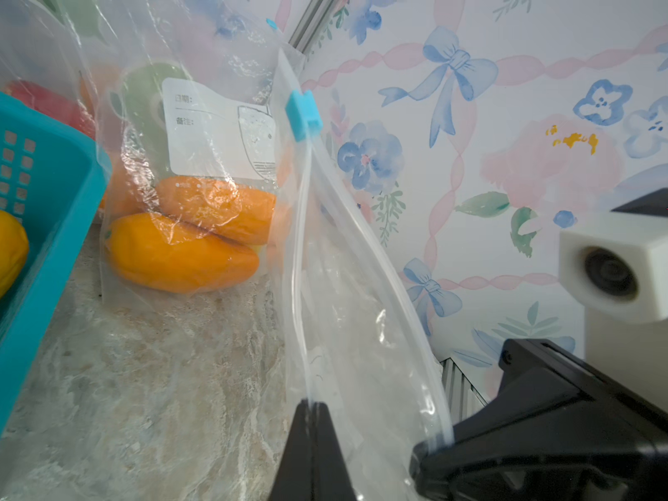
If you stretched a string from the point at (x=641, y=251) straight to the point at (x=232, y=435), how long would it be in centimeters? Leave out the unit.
30.6
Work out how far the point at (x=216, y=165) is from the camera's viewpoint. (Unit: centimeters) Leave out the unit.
26.6
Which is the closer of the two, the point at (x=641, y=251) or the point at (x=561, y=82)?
point at (x=641, y=251)
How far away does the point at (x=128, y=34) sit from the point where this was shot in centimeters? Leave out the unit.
21.5
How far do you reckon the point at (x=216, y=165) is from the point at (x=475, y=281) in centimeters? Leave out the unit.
55.1
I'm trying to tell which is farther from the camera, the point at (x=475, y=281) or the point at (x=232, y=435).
point at (x=475, y=281)
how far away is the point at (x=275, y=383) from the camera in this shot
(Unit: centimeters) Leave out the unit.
32.2
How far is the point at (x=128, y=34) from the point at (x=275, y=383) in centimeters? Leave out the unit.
34.1
